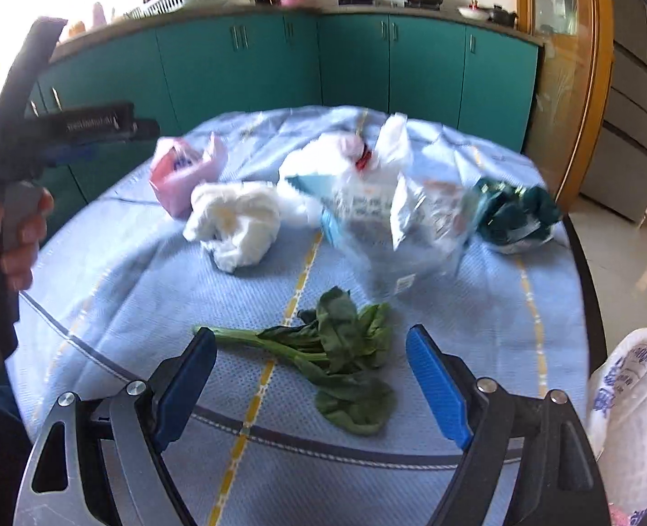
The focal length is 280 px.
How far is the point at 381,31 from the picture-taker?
1101 millimetres

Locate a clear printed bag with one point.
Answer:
(399, 220)

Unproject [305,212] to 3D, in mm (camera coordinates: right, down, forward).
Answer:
(-12, -34, 185)

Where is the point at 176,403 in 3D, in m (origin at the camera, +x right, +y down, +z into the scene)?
(-0.045, 0.044, 0.070)

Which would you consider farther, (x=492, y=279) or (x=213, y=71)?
(x=213, y=71)

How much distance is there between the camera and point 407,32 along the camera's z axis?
1.059 meters

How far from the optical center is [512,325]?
0.463 ft

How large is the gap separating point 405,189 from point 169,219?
214 mm

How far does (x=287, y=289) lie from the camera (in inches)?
6.73

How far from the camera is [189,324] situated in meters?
0.155

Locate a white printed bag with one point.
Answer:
[635, 415]

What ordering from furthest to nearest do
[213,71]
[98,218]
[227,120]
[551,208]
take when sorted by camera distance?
[213,71] → [227,120] → [98,218] → [551,208]

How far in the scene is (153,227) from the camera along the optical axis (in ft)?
0.734

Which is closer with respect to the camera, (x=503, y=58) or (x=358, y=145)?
(x=358, y=145)

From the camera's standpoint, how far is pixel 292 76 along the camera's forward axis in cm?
116.2

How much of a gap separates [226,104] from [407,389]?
104.3cm

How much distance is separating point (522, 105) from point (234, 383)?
174.6 cm

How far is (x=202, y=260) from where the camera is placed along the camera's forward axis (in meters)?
0.193

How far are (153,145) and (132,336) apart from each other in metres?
0.719
